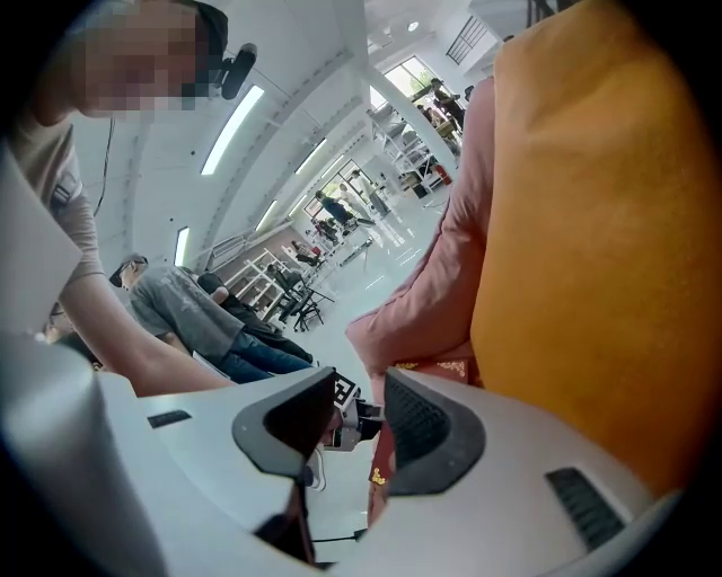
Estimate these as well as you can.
For the log: distance between pixel (324, 313) and pixel (351, 293) (centimeters)? Roughly is fine. Don't use digits.
Fifty-nine centimetres

Which is at less depth: pixel (316, 143) or pixel (403, 150)?
Pixel (403, 150)

Depth to pixel (324, 313), please. Answer in centimeters. Roughly is fine. Don't use digits.
Two hundred sixty-one centimetres

Would you say pixel (269, 172) lies more than 200 centimetres from where the camera is? (yes/no)
Yes

